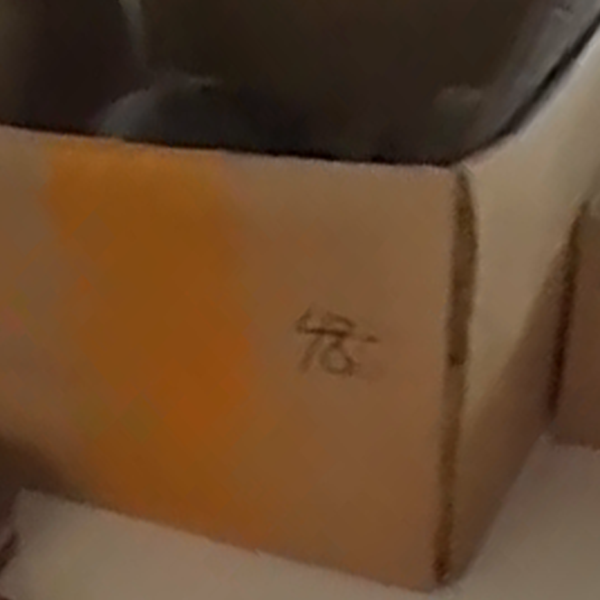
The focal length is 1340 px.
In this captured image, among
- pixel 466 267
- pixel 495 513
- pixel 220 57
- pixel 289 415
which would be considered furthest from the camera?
pixel 220 57

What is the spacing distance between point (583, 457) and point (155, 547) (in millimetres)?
173

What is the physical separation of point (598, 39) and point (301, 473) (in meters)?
0.180

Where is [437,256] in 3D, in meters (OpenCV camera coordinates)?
(0.041, -0.013, 0.407)

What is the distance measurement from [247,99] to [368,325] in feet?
0.647

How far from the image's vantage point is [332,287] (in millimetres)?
420

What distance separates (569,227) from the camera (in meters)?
0.499

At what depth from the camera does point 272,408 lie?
0.457 metres

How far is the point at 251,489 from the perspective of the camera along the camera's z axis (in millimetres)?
482

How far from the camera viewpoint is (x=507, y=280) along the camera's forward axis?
437 mm

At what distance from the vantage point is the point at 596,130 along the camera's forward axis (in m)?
0.498

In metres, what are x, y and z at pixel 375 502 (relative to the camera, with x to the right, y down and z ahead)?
(0.026, 0.070, 0.461)

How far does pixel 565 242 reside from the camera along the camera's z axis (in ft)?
1.607

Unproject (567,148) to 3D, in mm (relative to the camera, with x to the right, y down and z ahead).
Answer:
(90, -51, 472)

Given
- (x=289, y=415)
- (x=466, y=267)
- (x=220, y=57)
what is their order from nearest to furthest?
(x=466, y=267) < (x=289, y=415) < (x=220, y=57)

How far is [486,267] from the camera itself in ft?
1.361

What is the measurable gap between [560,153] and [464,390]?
0.092 meters

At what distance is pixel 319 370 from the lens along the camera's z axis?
17.20 inches

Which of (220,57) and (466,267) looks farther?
(220,57)

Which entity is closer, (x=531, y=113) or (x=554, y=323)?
(x=531, y=113)

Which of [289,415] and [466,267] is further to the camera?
[289,415]

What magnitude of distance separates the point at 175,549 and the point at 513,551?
0.125 m

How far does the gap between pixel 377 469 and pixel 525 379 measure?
0.276 feet
